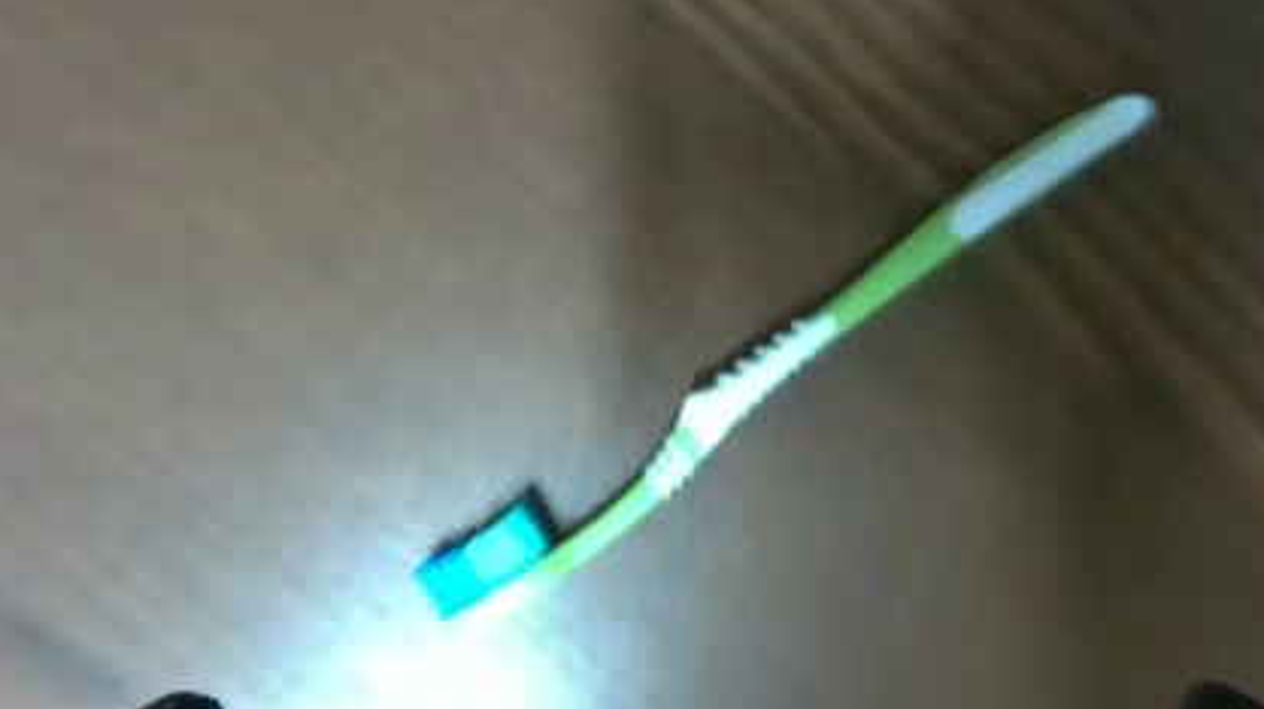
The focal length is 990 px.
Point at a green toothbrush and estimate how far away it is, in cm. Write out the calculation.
Pixel: (504, 562)
Opposite edges: (437, 609), (1152, 114)
Size in pixels = √((1152 − 437)² + (609 − 114)²) = 870 px
True size ≈ 19.0 cm
Depth = focal length × true size ÷ size in pixels = 990 × 19.0 ÷ 870 = 21.6 cm
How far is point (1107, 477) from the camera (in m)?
0.220
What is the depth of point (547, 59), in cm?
21.4
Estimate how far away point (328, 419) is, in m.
0.219
